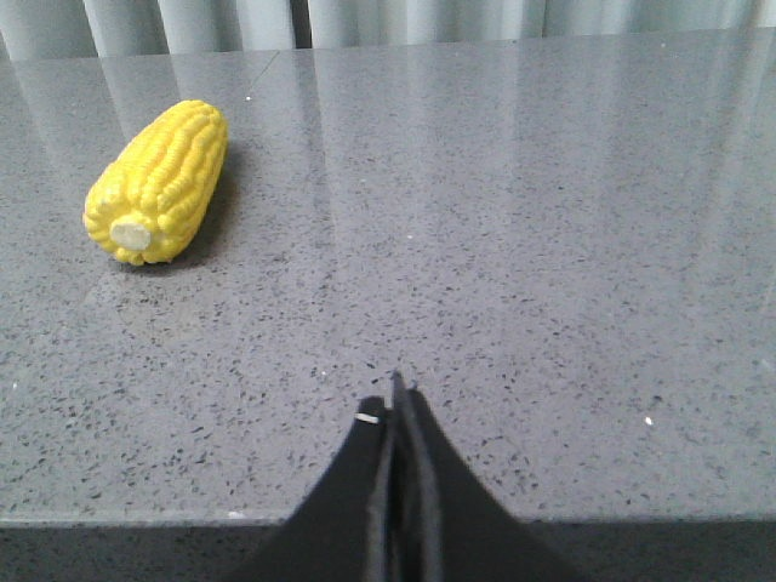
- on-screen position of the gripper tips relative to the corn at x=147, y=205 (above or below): below
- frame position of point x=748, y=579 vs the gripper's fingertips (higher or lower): lower
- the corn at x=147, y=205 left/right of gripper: left
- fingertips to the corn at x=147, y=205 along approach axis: 16.3 centimeters
